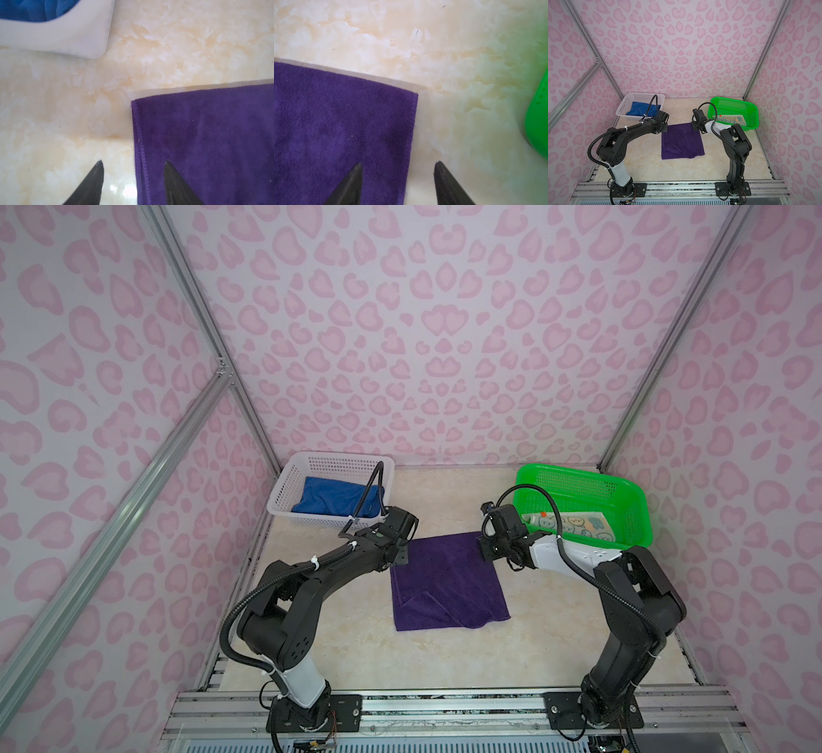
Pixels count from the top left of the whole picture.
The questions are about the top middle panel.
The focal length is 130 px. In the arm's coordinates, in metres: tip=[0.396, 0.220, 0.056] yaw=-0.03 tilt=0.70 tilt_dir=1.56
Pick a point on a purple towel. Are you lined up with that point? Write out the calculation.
Purple towel: pixel (302, 129)
Spot straight below the gripper: (397, 157)
Gap right in the picture ~ -0.098 m
Gap up in the picture ~ 0.026 m
Picture right, in the arm's axes = (cos(yaw), sin(yaw)) = (cos(-0.03), sin(-0.03)) = (1.000, -0.030)
Picture up, in the arm's axes = (-sin(yaw), cos(yaw)) = (0.030, 1.000)
Move = gap right * picture right + gap up * picture up = -0.098 * (1.000, -0.030) + 0.026 * (0.030, 1.000) = (-0.097, 0.029) m
New position = tip + move = (0.396, 0.220) + (-0.097, 0.029) = (0.299, 0.249) m
Distance to move = sqrt((-0.097)**2 + 0.029**2) = 0.101 m
Lined up (within 0.02 m)? 0.101 >= 0.02, so no
